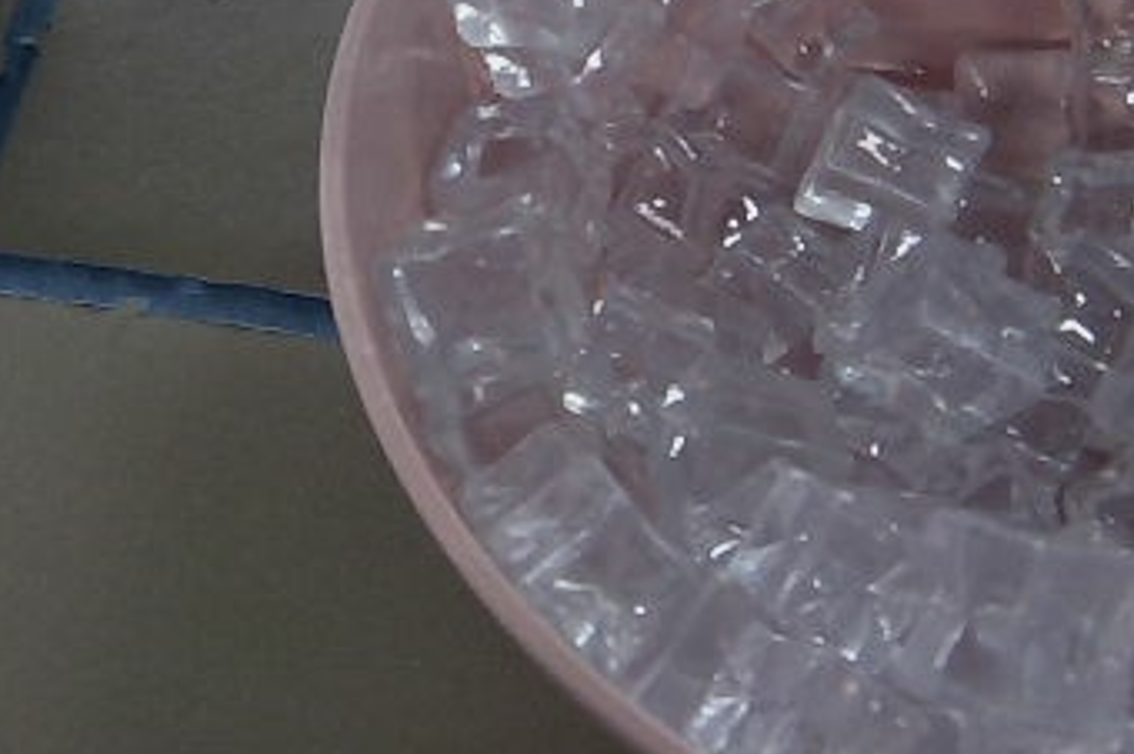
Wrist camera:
For the ice at pixel (895, 161), the width is 1.0 in.
